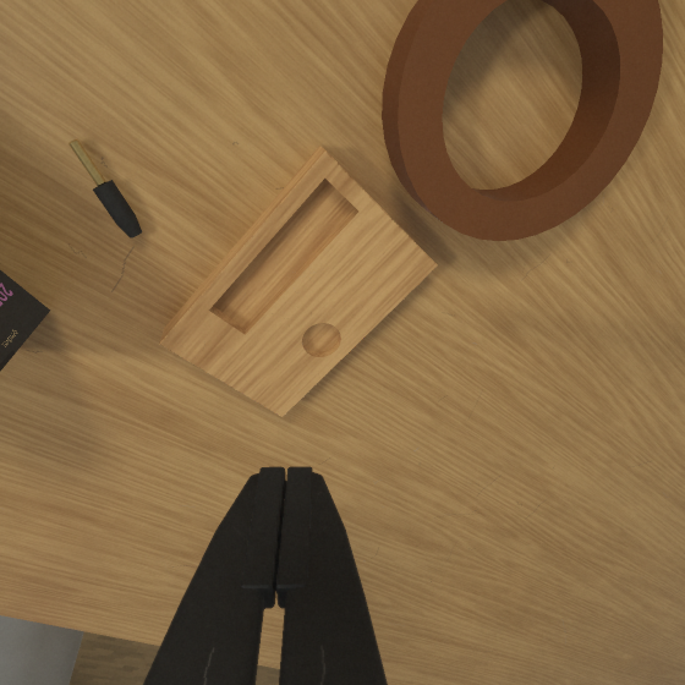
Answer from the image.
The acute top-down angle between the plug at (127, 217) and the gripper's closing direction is 68°.
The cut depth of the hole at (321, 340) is 0.5 cm.
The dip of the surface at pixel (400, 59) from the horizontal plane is 89°.
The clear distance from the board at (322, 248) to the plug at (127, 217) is 3.4 cm.
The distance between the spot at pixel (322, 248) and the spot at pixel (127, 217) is 8.3 cm.
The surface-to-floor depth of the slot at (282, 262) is 0.8 cm.
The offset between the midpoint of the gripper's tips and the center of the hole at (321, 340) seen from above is 2.9 cm.
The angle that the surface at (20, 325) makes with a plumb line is 0°.
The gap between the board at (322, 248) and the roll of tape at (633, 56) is 1.3 cm.
